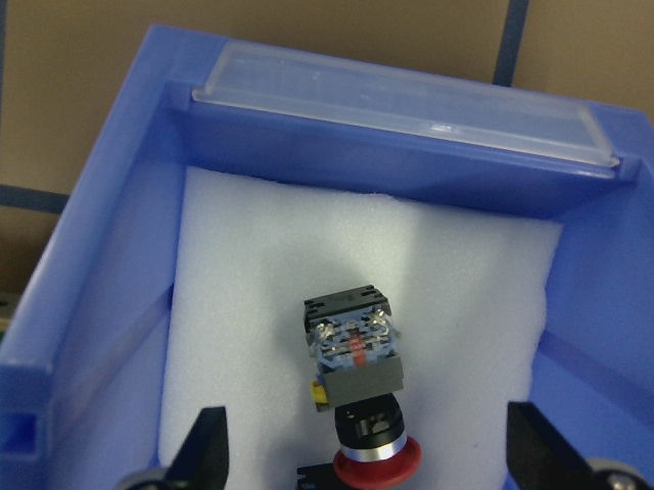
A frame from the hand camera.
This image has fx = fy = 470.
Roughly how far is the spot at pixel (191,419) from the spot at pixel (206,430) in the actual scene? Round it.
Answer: 9cm.
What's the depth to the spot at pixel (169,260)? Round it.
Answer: 19cm.
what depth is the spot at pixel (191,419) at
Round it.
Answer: 21cm.
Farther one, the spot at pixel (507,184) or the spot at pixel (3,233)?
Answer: The spot at pixel (3,233).
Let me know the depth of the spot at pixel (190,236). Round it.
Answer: 20cm.
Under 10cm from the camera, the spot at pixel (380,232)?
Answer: No.
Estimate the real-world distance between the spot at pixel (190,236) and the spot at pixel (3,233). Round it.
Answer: 10cm.
